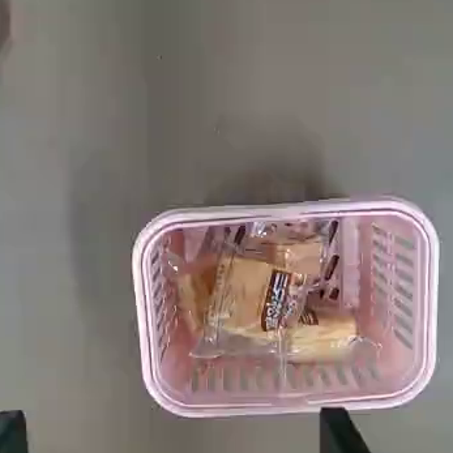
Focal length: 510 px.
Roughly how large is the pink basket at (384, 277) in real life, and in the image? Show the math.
Real size ≈ 26.6 cm
Edges: (138, 315), (436, 300)
Size in the image = √((436 − 138)² + (315 − 300)²) = 298 px
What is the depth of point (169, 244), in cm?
58.9
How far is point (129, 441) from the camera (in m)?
0.661
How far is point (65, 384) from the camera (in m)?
0.648
